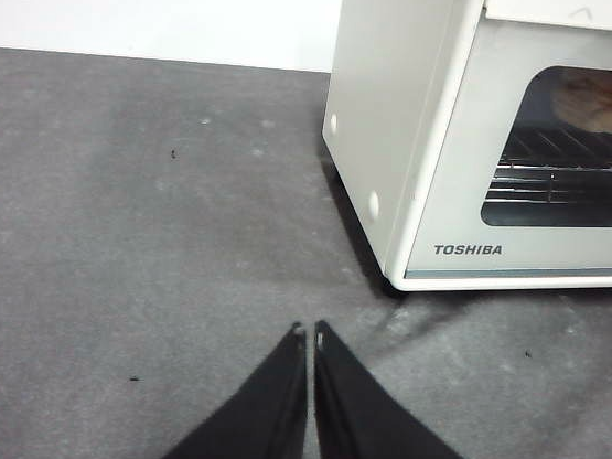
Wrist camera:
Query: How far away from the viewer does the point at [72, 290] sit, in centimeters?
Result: 29.2 cm.
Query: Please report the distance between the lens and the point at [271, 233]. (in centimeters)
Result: The camera is 36.5 cm from the point at [271, 233].
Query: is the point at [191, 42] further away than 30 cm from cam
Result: yes
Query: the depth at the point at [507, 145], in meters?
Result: The depth is 0.250 m.
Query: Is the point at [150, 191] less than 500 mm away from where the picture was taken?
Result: yes
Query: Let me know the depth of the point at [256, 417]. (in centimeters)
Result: 7.9 cm.
